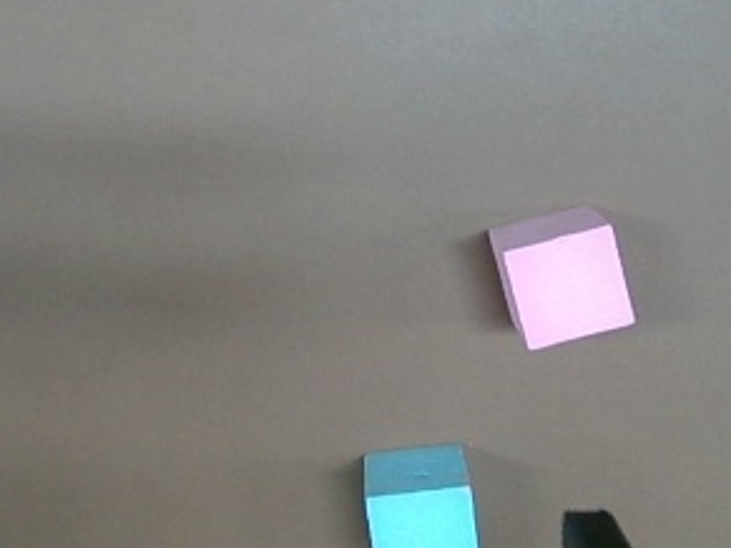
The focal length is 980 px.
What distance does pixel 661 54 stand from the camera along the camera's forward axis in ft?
1.87

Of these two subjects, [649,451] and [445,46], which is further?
[649,451]

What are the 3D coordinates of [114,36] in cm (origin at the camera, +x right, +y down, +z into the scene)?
(-14.9, -14.0, 56.0)

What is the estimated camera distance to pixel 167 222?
589mm

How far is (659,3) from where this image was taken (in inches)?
22.14

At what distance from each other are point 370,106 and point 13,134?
21.5cm

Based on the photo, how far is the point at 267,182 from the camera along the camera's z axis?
584mm

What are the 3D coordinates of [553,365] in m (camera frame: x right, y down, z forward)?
(0.117, 0.056, 0.617)

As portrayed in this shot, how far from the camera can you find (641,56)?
0.57 m

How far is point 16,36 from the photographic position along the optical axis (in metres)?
0.56

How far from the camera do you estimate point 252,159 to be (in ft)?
1.90

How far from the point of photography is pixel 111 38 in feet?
1.84

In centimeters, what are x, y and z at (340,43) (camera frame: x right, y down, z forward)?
(-1.5, -13.6, 56.4)

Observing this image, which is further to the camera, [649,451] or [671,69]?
[649,451]

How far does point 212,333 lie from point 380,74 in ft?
0.62

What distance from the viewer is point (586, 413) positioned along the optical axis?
625mm

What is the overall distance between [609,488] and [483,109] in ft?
0.84

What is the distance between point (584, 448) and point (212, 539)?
244 millimetres

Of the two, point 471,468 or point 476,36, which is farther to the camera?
point 471,468

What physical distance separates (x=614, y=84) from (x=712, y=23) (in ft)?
0.22

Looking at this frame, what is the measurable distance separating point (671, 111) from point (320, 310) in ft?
0.80
